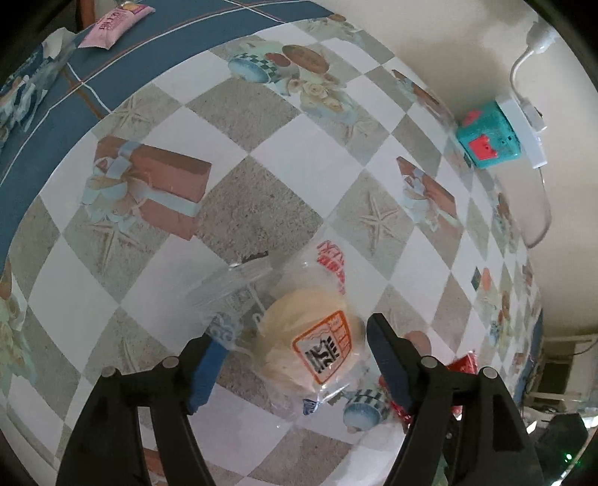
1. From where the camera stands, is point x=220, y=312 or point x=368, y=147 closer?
point x=220, y=312
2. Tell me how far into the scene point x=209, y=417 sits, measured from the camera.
approx. 0.107 m
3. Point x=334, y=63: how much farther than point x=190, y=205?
approx. 0.057 m
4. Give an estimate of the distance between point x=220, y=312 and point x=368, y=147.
approx. 0.168 m
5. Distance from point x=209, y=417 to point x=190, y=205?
approx. 0.128 m
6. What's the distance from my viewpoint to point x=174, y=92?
approx. 0.120 m
